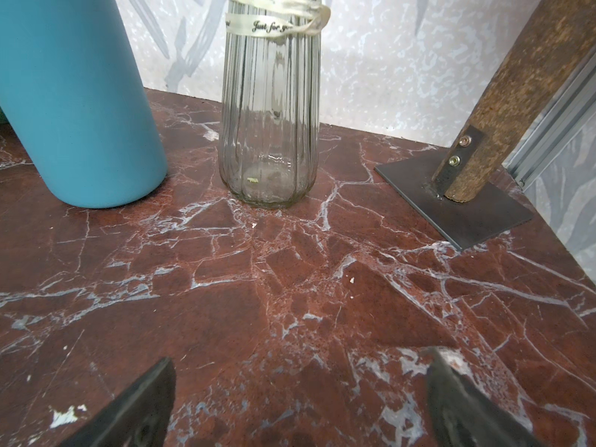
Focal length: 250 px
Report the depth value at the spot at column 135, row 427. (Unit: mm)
72 mm, roughly.
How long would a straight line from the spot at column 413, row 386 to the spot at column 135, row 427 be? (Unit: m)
Around 0.163 m.
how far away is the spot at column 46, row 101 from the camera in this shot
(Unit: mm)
163 mm from the camera.
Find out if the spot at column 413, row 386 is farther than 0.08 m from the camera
Yep
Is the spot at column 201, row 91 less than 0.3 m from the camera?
Nope
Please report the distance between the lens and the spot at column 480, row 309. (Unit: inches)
Maybe 8.5 in.
